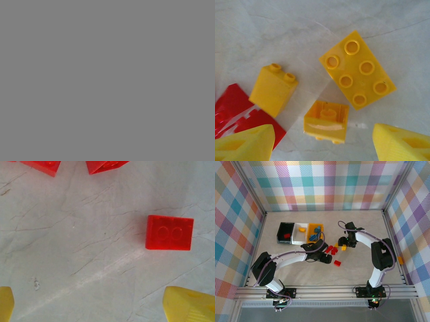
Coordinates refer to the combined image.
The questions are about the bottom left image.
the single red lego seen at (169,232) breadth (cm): 3.1
